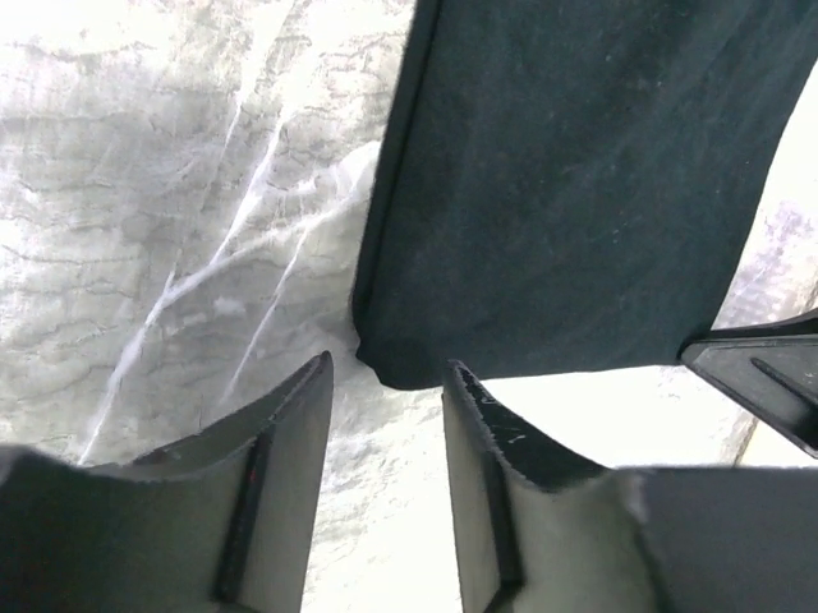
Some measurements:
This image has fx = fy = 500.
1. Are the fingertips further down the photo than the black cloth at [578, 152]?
Yep
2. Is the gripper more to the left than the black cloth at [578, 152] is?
Yep
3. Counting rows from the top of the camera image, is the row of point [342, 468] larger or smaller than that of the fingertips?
Larger
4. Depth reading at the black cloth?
Approximately 18.7 cm
